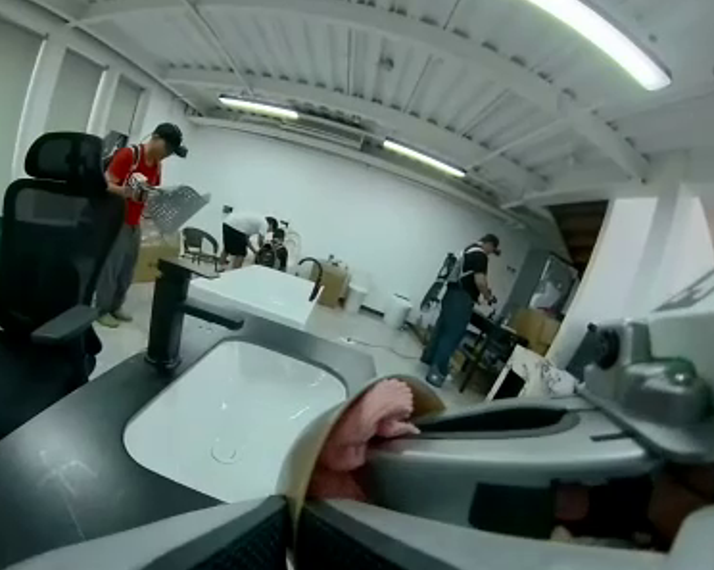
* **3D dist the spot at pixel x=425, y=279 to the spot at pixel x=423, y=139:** 2.24 m
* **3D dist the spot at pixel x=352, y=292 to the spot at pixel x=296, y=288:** 2.47 m
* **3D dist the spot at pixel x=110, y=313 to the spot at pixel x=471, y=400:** 3.53 m
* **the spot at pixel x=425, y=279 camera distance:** 5.06 m
